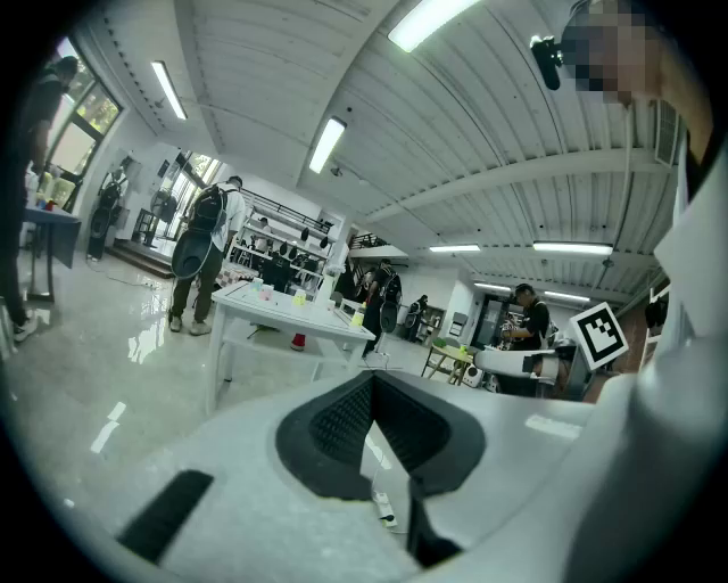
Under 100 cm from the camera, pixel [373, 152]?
no
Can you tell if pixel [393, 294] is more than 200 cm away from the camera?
yes
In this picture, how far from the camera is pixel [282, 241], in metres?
3.153 m
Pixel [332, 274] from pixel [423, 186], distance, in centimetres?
232.1 cm
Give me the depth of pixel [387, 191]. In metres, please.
3.011 m
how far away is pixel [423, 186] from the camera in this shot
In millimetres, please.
2496 mm
